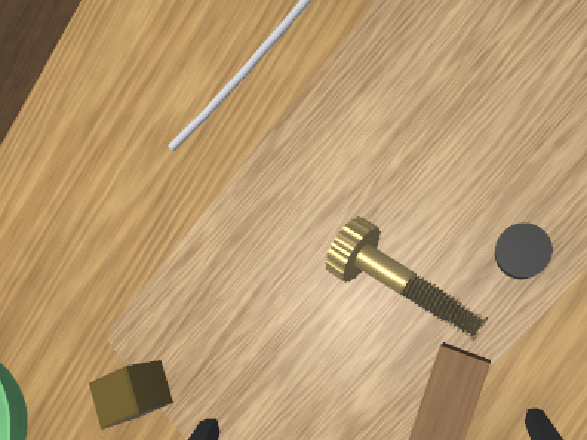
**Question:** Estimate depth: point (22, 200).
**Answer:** 0.404m

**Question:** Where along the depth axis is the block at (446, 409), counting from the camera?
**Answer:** 0.201m

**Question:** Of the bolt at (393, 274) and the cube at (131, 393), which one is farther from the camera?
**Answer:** the cube

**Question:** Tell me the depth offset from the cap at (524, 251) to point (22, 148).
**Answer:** 0.217m

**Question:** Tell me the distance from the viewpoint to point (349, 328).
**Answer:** 0.254m

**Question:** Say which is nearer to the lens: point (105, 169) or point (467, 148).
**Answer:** point (467, 148)

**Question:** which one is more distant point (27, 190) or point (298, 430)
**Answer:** point (27, 190)

